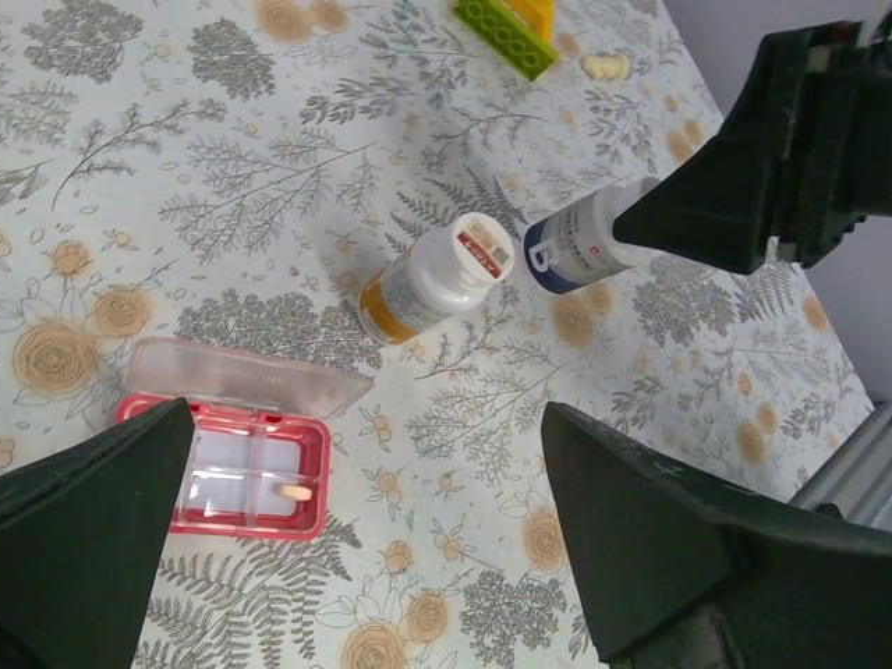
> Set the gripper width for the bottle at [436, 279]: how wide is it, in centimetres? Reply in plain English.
Approximately 4.4 centimetres.
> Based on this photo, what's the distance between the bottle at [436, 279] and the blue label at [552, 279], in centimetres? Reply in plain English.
About 10.5 centimetres, straight-line.
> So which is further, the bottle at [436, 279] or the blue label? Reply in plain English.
Probably the blue label.
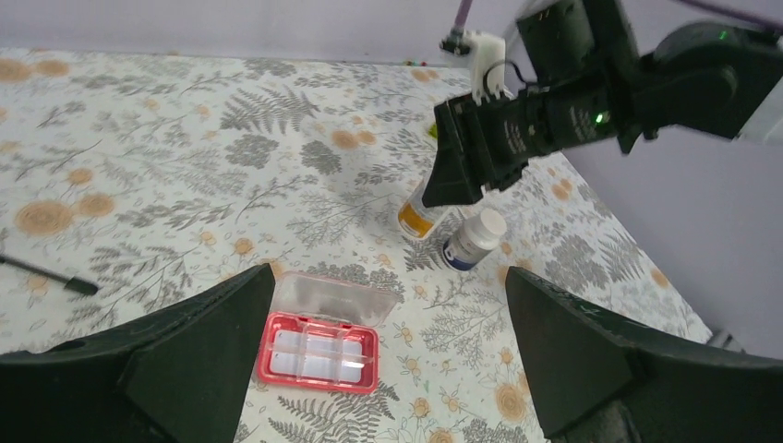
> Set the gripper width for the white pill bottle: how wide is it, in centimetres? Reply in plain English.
Approximately 4.7 centimetres.
